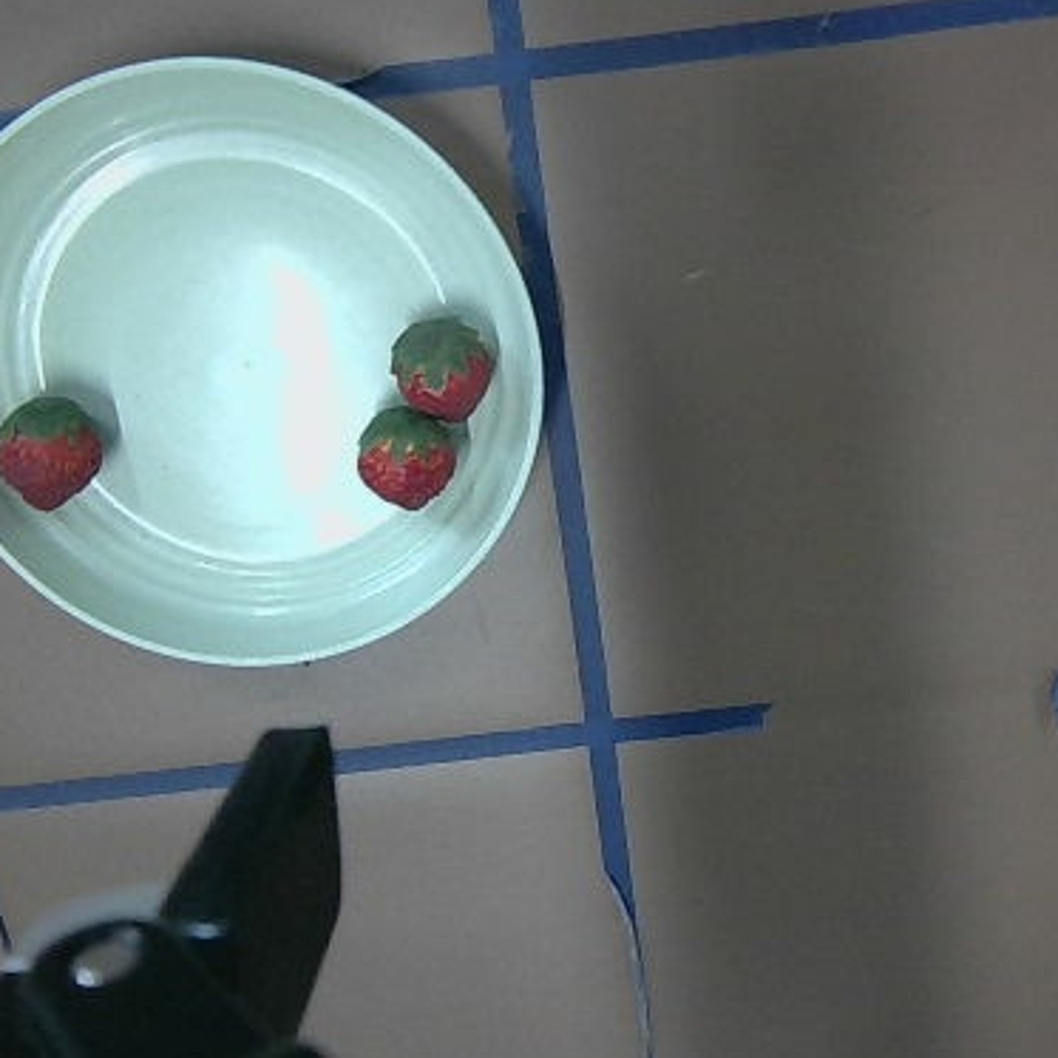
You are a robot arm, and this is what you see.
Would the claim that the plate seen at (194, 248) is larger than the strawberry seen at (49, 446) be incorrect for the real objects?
No

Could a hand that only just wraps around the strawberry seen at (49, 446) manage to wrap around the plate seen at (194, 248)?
No

